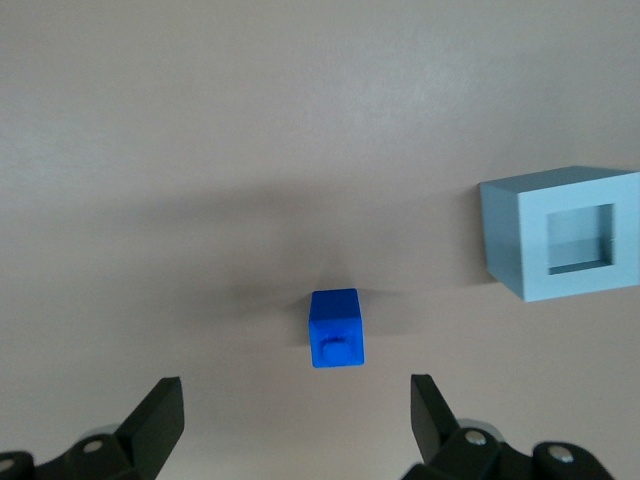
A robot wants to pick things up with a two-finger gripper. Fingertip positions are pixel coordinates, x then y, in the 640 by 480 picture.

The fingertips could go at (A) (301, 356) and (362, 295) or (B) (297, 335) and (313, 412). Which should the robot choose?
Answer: A

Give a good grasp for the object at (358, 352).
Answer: [[299, 334], [372, 328]]

